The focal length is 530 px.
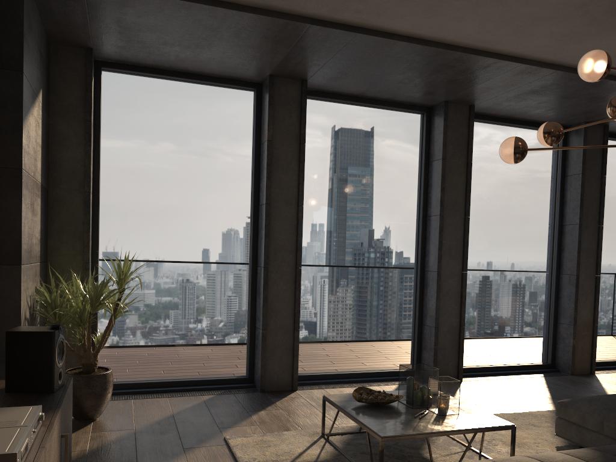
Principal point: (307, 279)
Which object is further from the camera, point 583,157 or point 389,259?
point 583,157

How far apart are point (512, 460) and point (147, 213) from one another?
3.77 m

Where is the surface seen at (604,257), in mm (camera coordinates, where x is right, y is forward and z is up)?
(3808, 6829, 282)

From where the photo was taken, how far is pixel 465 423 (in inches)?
129

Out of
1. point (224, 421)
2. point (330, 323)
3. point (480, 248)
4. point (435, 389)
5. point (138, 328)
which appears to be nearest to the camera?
point (435, 389)

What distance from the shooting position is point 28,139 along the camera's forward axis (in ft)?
11.5

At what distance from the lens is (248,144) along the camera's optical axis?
5241 millimetres

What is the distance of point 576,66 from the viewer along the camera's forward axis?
4650 millimetres

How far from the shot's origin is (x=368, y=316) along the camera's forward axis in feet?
18.9

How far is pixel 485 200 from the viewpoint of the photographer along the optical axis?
6.19 meters

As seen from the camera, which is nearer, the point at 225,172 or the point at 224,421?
the point at 224,421

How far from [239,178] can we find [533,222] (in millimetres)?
3631

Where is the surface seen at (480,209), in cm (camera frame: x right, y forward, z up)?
(201, 617, 81)

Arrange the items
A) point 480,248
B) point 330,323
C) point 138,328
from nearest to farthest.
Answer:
1. point 138,328
2. point 330,323
3. point 480,248

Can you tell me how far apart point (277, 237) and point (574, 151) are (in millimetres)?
3880

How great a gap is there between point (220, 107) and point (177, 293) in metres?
1.84

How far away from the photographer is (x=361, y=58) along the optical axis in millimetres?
4500

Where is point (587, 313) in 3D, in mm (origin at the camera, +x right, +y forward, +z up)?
(3384, 6434, -405)

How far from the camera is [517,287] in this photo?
6401 millimetres

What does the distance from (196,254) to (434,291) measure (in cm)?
254

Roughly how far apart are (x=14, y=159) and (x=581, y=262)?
235 inches

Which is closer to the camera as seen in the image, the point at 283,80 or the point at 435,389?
the point at 435,389

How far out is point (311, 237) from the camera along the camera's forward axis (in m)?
5.51
